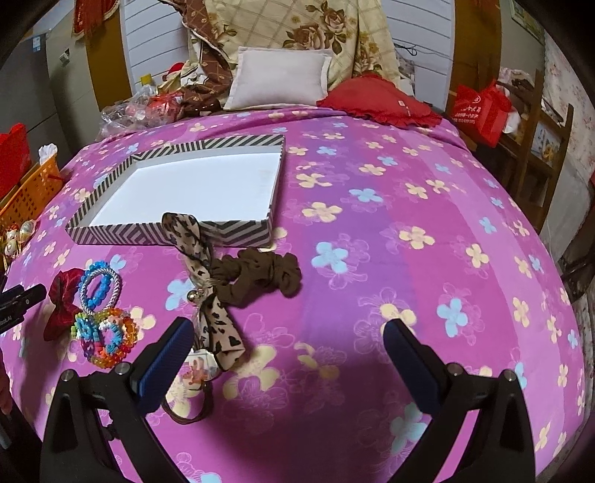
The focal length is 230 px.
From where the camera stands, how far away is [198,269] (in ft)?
0.607

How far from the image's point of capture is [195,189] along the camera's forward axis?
0.305m

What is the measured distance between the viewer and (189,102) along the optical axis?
0.724 m

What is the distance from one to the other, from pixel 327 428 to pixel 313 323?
83 mm

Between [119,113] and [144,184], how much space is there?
0.807m

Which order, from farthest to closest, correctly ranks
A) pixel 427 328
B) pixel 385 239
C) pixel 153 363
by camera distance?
1. pixel 385 239
2. pixel 427 328
3. pixel 153 363

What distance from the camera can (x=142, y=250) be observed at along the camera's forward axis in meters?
0.233

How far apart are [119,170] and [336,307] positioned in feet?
1.482

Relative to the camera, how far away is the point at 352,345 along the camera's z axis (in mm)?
159

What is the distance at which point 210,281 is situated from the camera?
7.11 inches

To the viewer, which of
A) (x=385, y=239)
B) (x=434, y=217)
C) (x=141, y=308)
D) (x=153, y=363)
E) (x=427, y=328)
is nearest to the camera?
(x=153, y=363)

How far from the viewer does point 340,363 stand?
5.93 inches

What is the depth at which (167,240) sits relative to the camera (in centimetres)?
22.6

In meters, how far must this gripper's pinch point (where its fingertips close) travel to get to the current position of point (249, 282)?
0.051

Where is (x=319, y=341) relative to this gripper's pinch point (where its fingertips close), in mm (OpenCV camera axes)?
(24, 30, 34)

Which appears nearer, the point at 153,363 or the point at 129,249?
the point at 153,363

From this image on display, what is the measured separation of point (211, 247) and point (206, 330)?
0.104 meters

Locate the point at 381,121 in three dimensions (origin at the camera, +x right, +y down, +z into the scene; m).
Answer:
(0.258, -0.362, 0.505)

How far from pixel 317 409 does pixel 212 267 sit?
0.142 m

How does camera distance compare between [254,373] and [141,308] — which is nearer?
[254,373]

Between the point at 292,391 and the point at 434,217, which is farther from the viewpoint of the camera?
the point at 434,217

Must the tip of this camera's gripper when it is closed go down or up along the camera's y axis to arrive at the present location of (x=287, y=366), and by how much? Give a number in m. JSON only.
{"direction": "down", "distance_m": 0.045}

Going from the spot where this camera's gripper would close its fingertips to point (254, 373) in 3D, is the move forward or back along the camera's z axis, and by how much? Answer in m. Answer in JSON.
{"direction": "forward", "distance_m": 0.019}

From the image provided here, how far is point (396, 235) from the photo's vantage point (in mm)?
234

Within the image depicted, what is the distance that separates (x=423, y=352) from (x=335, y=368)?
0.090 metres

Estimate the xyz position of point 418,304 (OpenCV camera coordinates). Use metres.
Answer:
(0.119, 0.045, 0.177)

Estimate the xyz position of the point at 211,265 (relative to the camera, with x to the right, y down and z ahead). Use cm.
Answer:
(-6.6, 1.0, 19.3)
